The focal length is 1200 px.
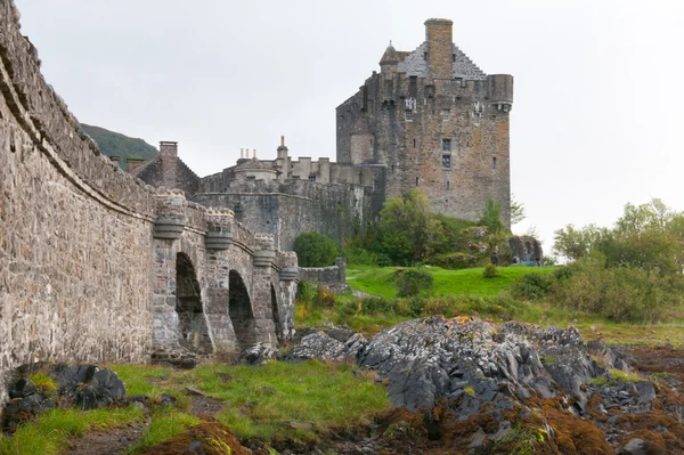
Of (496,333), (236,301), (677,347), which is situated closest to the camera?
(496,333)

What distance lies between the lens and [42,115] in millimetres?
14594

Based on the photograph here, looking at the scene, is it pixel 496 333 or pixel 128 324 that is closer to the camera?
pixel 128 324

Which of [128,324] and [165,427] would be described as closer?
[165,427]

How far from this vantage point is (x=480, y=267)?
7338cm

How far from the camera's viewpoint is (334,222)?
3068 inches

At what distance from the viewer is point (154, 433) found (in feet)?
42.7

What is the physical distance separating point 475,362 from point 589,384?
5.21 meters

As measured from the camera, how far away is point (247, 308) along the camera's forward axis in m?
36.1

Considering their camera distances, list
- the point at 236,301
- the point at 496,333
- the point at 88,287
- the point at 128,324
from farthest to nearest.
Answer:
the point at 236,301 > the point at 496,333 > the point at 128,324 > the point at 88,287

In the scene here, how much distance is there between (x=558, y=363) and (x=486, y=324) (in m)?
1.95

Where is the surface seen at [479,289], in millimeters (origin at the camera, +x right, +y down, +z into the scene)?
(7100, 3182, 61969)

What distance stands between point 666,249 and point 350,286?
68.8ft

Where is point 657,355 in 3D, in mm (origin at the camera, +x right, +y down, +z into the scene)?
(10254, 4153, 39000)

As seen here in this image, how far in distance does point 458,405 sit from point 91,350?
6164 millimetres

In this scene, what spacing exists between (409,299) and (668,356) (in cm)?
1858

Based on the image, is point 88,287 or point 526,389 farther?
point 526,389

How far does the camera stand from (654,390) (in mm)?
26500

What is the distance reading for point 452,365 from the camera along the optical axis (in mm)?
22531

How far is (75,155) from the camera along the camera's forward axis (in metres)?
17.2

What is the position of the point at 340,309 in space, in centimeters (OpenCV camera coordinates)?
(-8, 364, 5319)

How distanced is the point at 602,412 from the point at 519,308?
3223cm

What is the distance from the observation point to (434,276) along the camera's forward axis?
64812 millimetres
